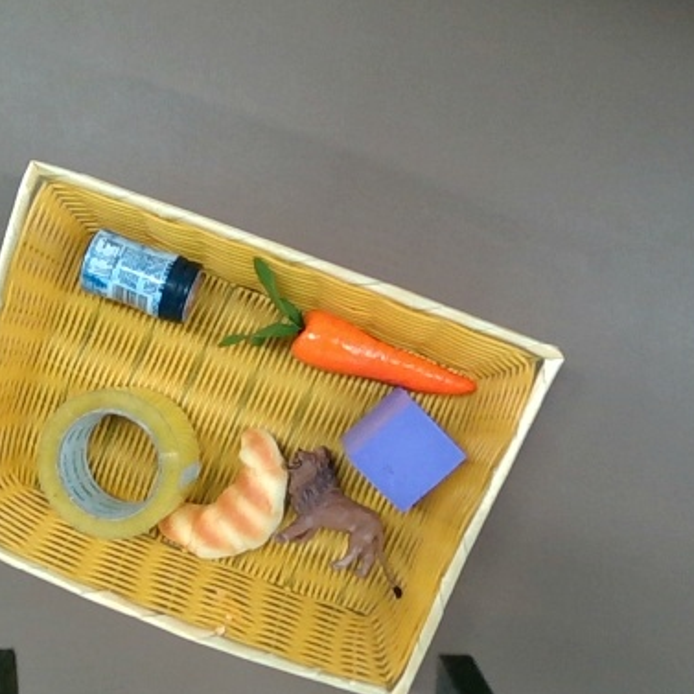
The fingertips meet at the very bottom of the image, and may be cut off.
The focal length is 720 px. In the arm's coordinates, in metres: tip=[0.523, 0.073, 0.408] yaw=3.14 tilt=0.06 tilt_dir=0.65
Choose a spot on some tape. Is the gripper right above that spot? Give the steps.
Tape: pixel (98, 514)
Where the gripper would land: (286, 408)
Offset right in the image: about -0.139 m
Offset up in the image: about -0.070 m
Image right, in the arm's axes = (cos(yaw), sin(yaw)) = (cos(3.14), sin(3.14)) = (-1.000, 0.002)
Image up, in the arm's axes = (-sin(yaw), cos(yaw)) = (-0.002, -1.000)
Move = offset right * image right + offset up * image up = -0.139 * (-1.000, 0.002) + (-0.070) * (-0.002, -1.000) = (0.139, 0.070) m
New position = tip + move = (0.523, 0.073) + (0.139, 0.070) = (0.662, 0.143) m
Distance to move = sqrt(0.139^2 + 0.070^2) = 0.156 m
Lined up (within 0.02 m)? 0.156 >= 0.02, so no
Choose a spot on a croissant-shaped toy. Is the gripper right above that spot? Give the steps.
Croissant-shaped toy: pixel (221, 529)
Where the gripper would land: (286, 408)
Offset right in the image: about -0.049 m
Offset up in the image: about -0.087 m
Image right, in the arm's axes = (cos(yaw), sin(yaw)) = (cos(3.14), sin(3.14)) = (-1.000, 0.002)
Image up, in the arm's axes = (-sin(yaw), cos(yaw)) = (-0.002, -1.000)
Move = offset right * image right + offset up * image up = -0.049 * (-1.000, 0.002) + (-0.087) * (-0.002, -1.000) = (0.049, 0.087) m
New position = tip + move = (0.523, 0.073) + (0.049, 0.087) = (0.572, 0.160) m
Distance to move = sqrt(0.049^2 + 0.087^2) = 0.100 m
Lined up (within 0.02 m)? 0.100 >= 0.02, so no
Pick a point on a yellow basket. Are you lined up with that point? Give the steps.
Yellow basket: pixel (273, 606)
Where the gripper would land: (286, 408)
Offset right in the image: about -0.012 m
Offset up in the image: about -0.156 m
Image right, in the arm's axes = (cos(yaw), sin(yaw)) = (cos(3.14), sin(3.14)) = (-1.000, 0.002)
Image up, in the arm's axes = (-sin(yaw), cos(yaw)) = (-0.002, -1.000)
Move = offset right * image right + offset up * image up = -0.012 * (-1.000, 0.002) + (-0.156) * (-0.002, -1.000) = (0.012, 0.156) m
New position = tip + move = (0.523, 0.073) + (0.012, 0.156) = (0.535, 0.229) m
Distance to move = sqrt(0.012^2 + 0.156^2) = 0.156 m
Lined up (within 0.02 m)? 0.156 >= 0.02, so no
